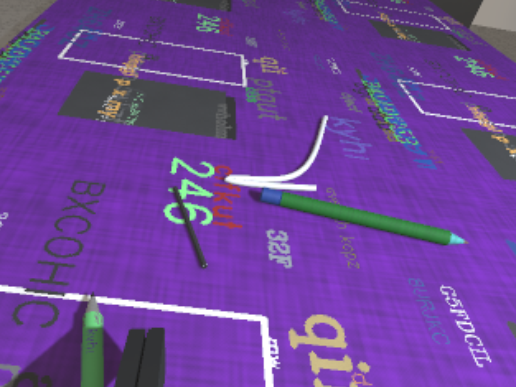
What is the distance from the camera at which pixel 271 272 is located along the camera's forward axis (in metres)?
0.259

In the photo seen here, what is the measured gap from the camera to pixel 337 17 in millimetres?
764

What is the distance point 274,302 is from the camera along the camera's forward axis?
0.242 m

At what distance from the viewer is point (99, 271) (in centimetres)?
23.1

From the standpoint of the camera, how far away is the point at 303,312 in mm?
241

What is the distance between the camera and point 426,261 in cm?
29.8

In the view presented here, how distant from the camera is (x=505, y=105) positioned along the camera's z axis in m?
0.565

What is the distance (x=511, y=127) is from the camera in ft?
1.684
